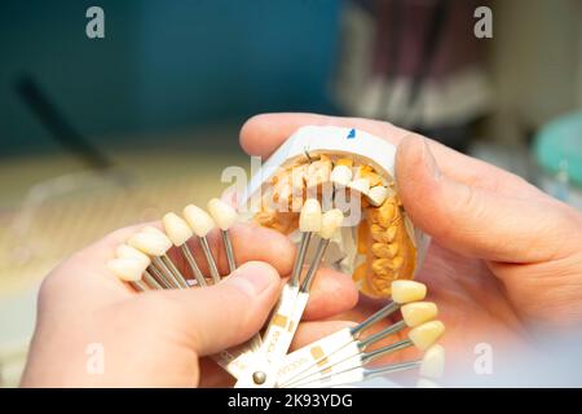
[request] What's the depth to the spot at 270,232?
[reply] The spot at 270,232 sits about 16.3 inches away.
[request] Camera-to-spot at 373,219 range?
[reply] That's 16.3 inches.
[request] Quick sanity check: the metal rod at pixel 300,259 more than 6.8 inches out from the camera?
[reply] Yes
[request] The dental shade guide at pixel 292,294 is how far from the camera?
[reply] Close to 15.9 inches.
